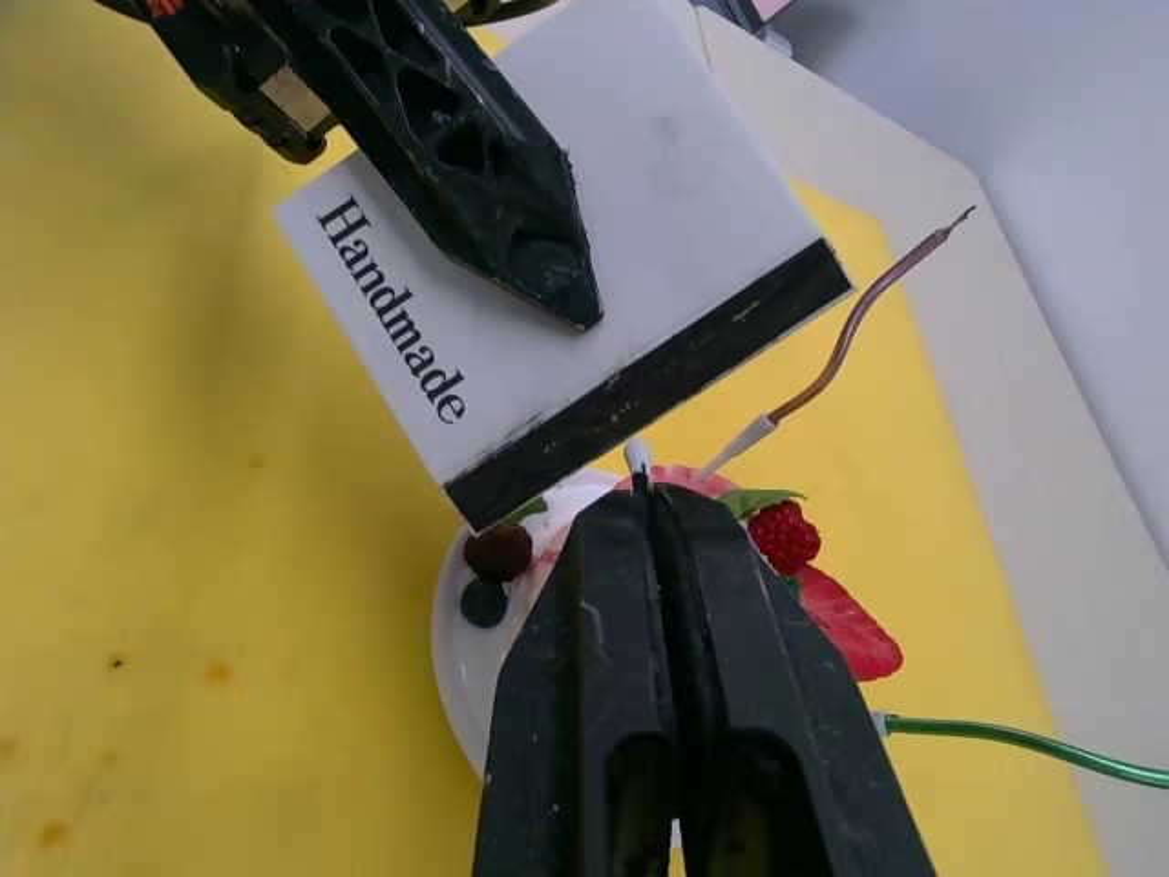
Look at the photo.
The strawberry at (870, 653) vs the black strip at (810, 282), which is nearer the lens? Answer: the black strip
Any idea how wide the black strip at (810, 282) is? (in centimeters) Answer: about 1.0 cm
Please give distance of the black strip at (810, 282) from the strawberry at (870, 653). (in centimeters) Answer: about 10.5 cm
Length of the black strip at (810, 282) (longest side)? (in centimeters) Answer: about 8.2 cm
